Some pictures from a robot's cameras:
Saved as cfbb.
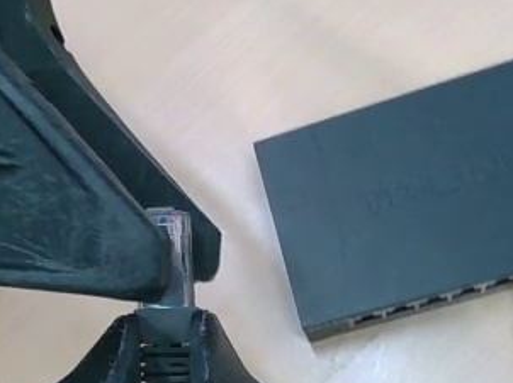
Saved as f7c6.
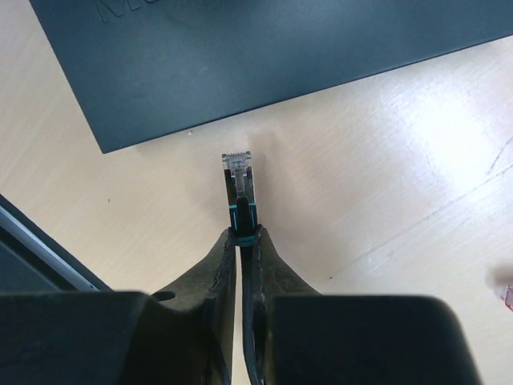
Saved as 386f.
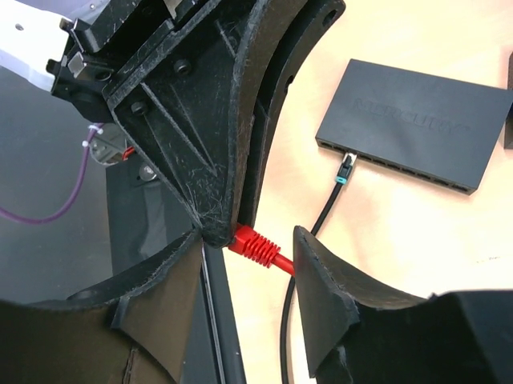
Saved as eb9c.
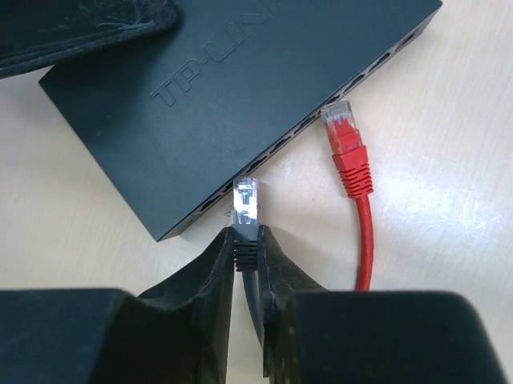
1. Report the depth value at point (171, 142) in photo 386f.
14.5 centimetres
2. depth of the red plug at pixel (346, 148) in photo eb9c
13.8 centimetres
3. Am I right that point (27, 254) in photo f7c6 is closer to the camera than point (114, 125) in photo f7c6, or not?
no
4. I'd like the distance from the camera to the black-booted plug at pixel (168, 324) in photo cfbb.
14.1 centimetres
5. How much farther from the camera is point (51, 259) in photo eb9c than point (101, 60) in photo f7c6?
6.4 centimetres
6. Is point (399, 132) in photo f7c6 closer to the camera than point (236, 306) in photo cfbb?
yes
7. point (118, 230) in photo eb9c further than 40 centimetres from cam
no
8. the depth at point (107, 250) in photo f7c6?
18.7 centimetres
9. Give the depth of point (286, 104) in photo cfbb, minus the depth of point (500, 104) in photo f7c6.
24.8 centimetres
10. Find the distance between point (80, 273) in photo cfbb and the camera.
12.3 centimetres
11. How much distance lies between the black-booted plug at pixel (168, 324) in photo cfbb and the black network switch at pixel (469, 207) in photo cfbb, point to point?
19.5 centimetres
